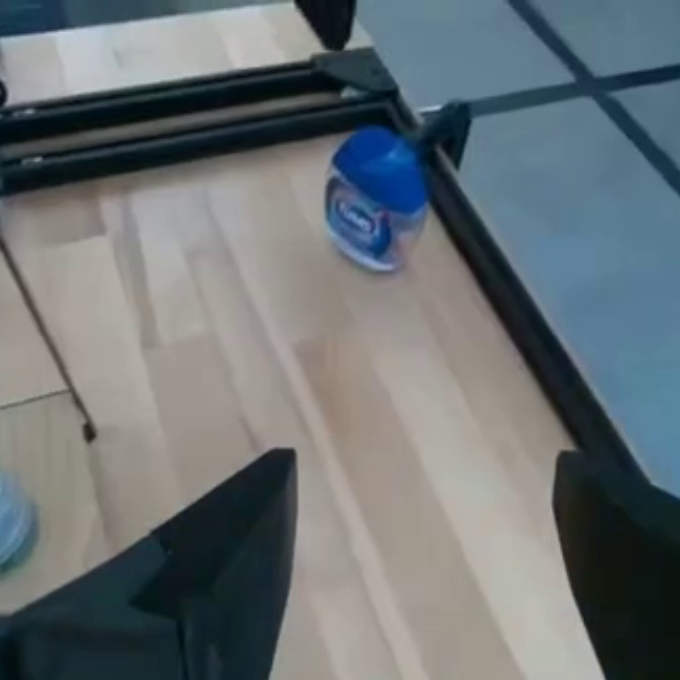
(1) Width across the blue-capped medicine bottle at x=376, y=185, please. Measure in cm. No need to be exact. Leave out the unit.
Solution: 7
(2) If I'm looking through this camera, how far away is the blue-capped medicine bottle at x=376, y=185 in cm? No need to be exact. Leave out the unit.
Solution: 43
